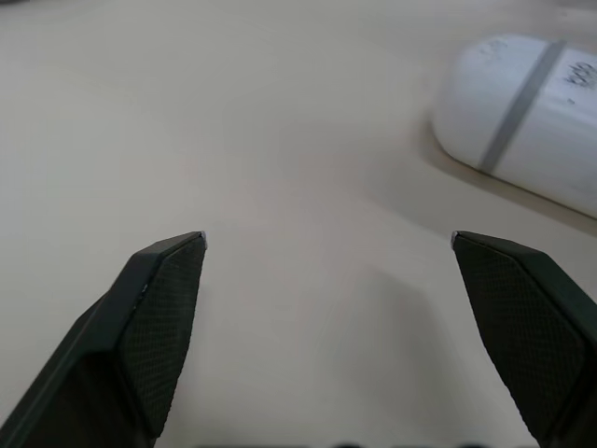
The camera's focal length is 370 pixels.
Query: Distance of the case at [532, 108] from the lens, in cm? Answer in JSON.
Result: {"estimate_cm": 14.5}
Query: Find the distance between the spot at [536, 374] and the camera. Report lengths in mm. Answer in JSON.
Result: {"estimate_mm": 66}
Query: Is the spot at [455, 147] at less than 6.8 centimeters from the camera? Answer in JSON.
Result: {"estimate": false}
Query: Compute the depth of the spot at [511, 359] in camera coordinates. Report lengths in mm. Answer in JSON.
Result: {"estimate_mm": 74}
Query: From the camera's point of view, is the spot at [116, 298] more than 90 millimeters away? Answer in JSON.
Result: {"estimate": false}
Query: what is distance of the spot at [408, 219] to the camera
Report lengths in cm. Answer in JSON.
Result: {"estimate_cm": 15.0}
